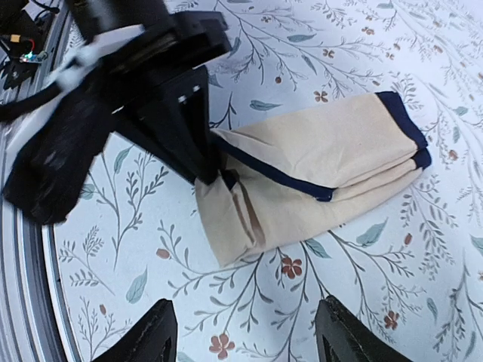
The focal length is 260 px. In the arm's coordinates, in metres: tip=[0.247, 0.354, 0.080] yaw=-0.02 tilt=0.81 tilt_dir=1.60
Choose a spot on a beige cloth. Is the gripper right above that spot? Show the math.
Beige cloth: at (346, 146)
Spot straight below the gripper: (252, 295)
Offset right in the image: about 0.071 m
Offset up in the image: about 0.097 m
Image right, in the arm's axes = (cos(yaw), sin(yaw)) = (cos(-0.02), sin(-0.02)) = (1.000, -0.020)
Image up, in the arm's axes = (-sin(yaw), cos(yaw)) = (0.020, 1.000)
Move = offset right * image right + offset up * image up = 0.071 * (1.000, -0.020) + 0.097 * (0.020, 1.000) = (0.073, 0.096) m
Target = tip + move = (0.247, 0.354) + (0.073, 0.096) = (0.320, 0.450) m
Distance to move = sqrt(0.073^2 + 0.096^2) = 0.121 m
Lined up (within 0.02 m)? 0.121 >= 0.02, so no
